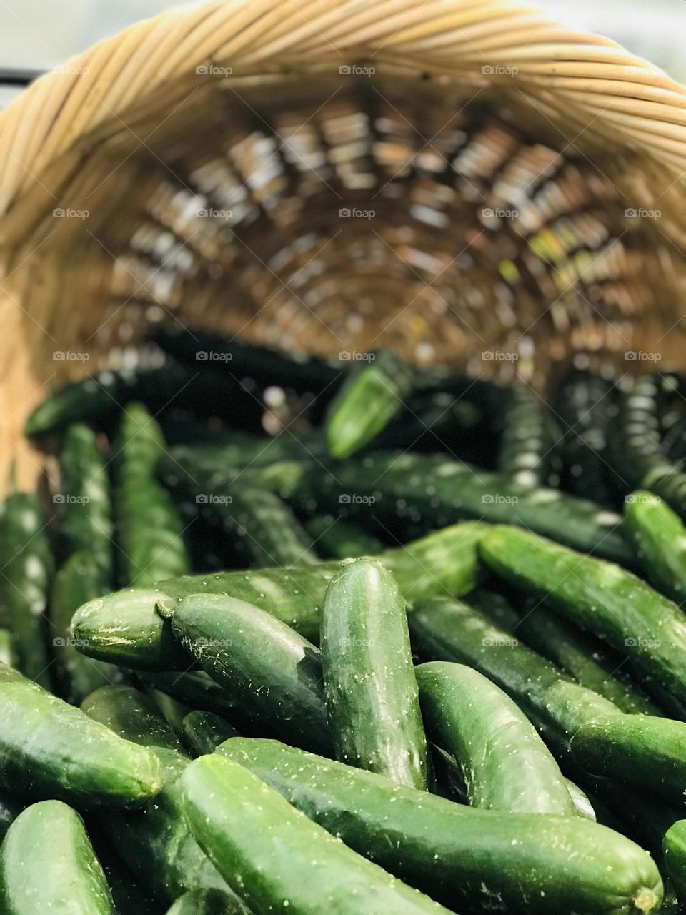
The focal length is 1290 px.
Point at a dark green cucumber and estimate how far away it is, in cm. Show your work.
Location: (270, 592)
Opposite edges: (76, 636), (474, 552)
Apparent size = sqrt((474 - 76)^2 + (636 - 552)^2) = 407 px
Actual size ≈ 18.5 cm
Depth = focal length * actual size / apparent size = 1290 * 18.5 / 407 = 58.6 cm
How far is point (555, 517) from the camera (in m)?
0.697
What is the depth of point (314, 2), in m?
0.638
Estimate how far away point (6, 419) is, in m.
0.773
